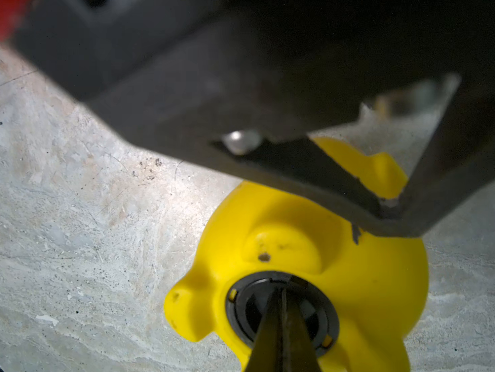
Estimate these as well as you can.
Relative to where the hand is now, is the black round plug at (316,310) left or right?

Right.

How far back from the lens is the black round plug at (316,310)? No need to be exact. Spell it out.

Nine centimetres.

